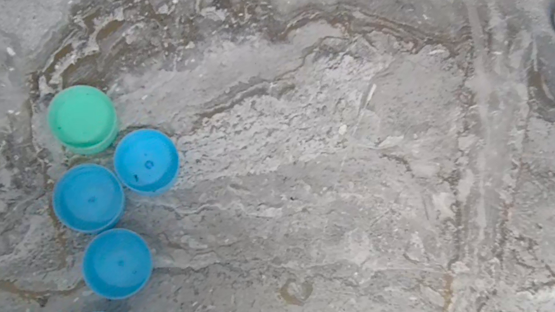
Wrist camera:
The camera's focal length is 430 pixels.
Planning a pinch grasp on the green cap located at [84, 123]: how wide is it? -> 0.026 m wide.
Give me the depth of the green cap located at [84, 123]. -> Maybe 0.180 m.
